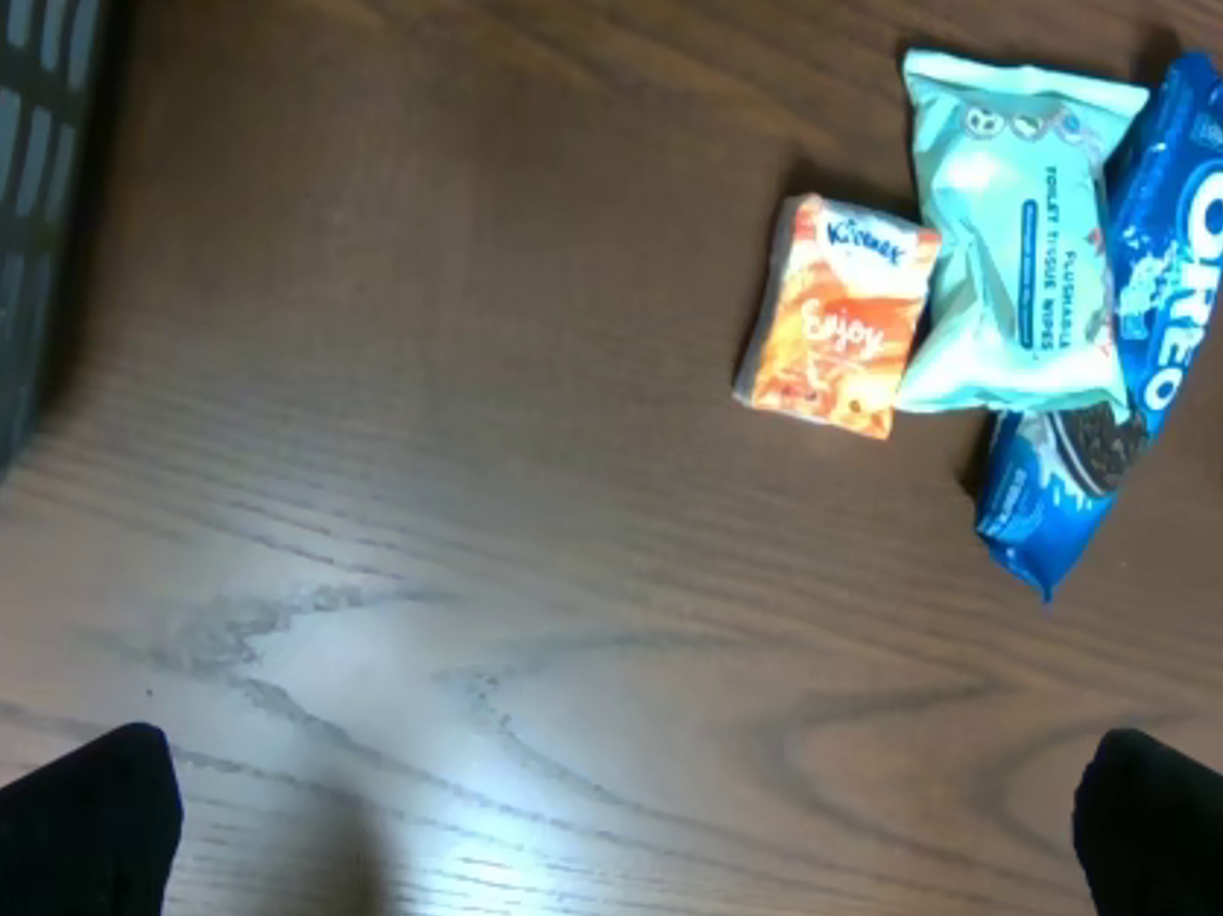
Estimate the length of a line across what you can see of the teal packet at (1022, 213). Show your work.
Physical size ≈ 11.7 cm
Endpoints: (1017, 411), (1027, 68)
Size in pixels = √((1027 - 1017)² + (411 - 68)²) = 343 px
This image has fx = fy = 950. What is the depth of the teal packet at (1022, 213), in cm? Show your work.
Depth = focal length · physical size / size in pixels = 950 · 11.7 / 343 = 32.4 cm
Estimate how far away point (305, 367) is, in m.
0.318
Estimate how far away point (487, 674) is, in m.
0.341
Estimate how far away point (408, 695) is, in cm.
33.7
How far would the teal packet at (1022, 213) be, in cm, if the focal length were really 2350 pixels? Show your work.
Depth = focal length · physical size / size in pixels = 2350 · 11.7 / 343 = 80.2 cm
